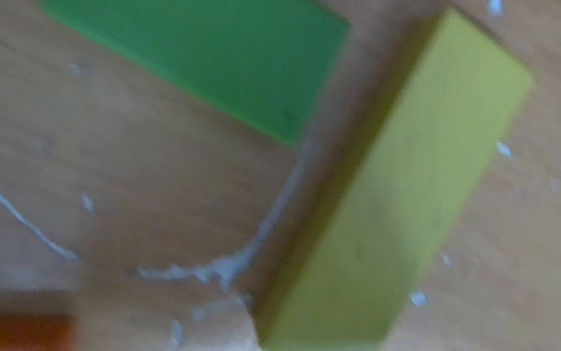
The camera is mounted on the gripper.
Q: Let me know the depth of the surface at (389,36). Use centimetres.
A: About 11.2cm.
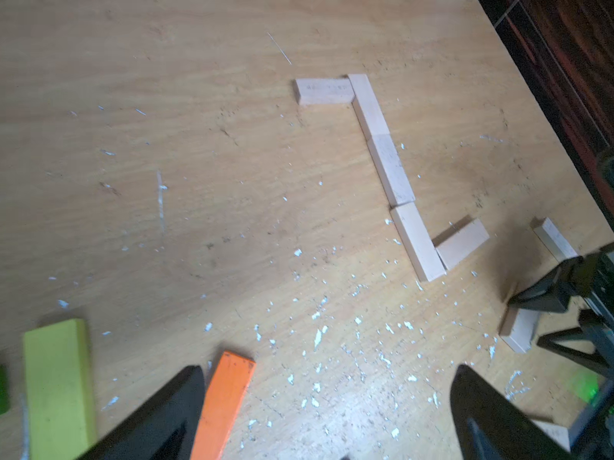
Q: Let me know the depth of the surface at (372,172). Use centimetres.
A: About 32.5cm.
